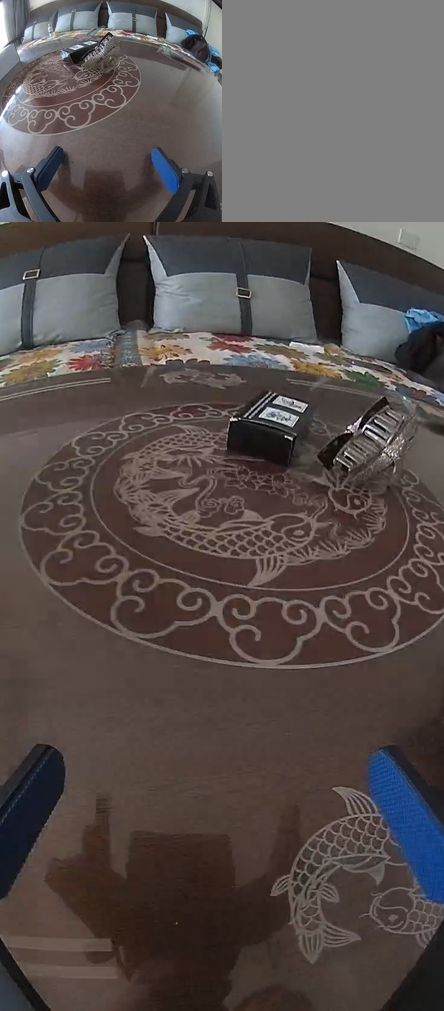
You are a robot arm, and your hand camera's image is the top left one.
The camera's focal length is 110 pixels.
> Give the depth of the clip located at [103, 51] relative to the camera. No need to be exact.
0.17 m
> Give the depth of the spot at [168, 75] relative to the camera. No need to be exact.
0.22 m
> Give the depth of the spot at [112, 57] relative to the camera. No need to be exact.
0.19 m
> Give the depth of the spot at [146, 136] relative to the camera. No need to be exact.
0.13 m
> Give the depth of the spot at [72, 182] relative to the camera. No need to be exact.
0.09 m
> Give the depth of the spot at [181, 46] relative to the camera. No need to be exact.
0.84 m
> Does the camera see the spot at [128, 117] from a shorter distance than the spot at [89, 89]? Answer yes or no.
yes
